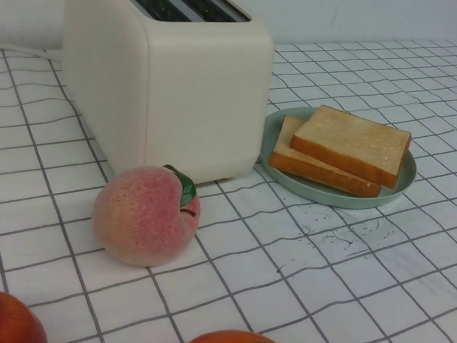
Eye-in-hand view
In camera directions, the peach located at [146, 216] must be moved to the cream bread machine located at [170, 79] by 0.007 m to the right, 0.101 m up and 0.039 m forward.
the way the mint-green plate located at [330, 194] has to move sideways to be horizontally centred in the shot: left.
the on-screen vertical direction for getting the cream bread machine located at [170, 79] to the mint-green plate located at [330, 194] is down
